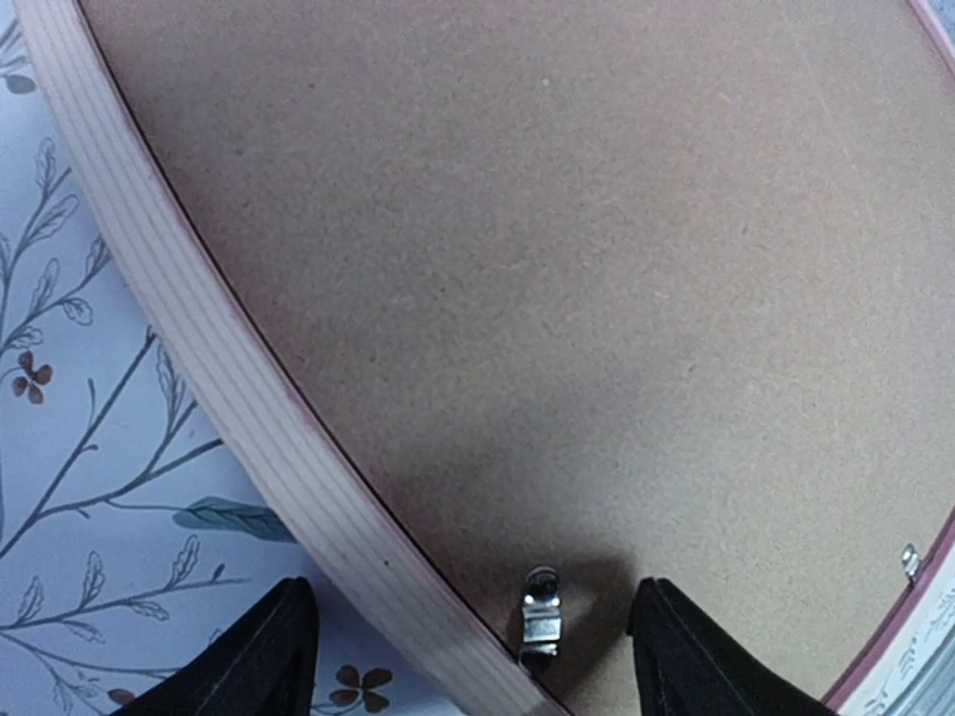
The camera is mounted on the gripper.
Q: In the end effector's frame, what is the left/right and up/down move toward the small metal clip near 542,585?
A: right: 14 millimeters, up: 4 millimeters
